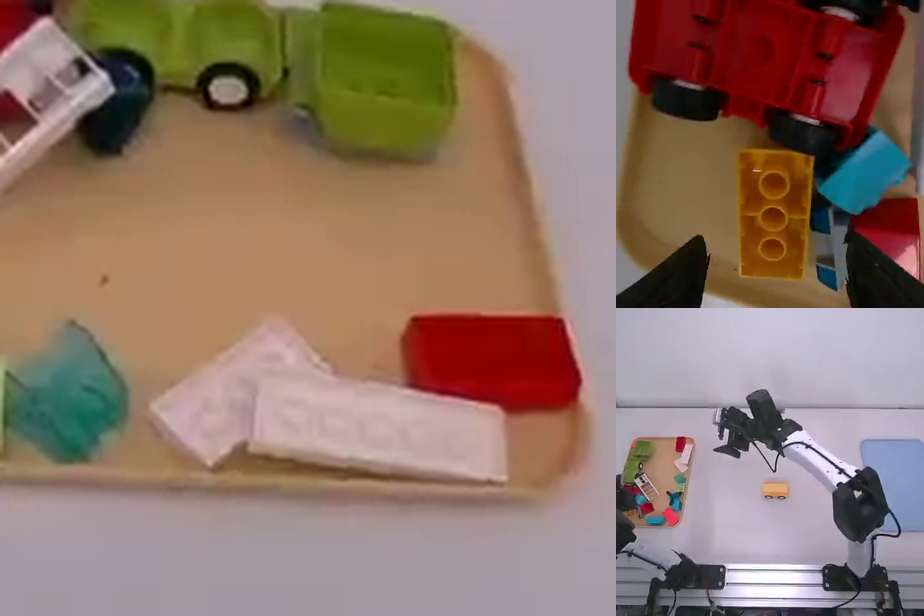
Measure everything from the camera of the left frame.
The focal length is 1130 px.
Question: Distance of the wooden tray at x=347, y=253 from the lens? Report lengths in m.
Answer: About 0.482 meters.

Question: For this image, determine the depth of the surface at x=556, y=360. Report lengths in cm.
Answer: About 43.9 centimeters.

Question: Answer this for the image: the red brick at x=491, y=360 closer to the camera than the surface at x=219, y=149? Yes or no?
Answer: Yes.

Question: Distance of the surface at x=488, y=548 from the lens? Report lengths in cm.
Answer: About 41.1 centimeters.

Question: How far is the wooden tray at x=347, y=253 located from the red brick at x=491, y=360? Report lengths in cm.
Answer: About 8.4 centimeters.

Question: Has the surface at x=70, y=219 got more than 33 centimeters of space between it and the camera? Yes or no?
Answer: Yes.

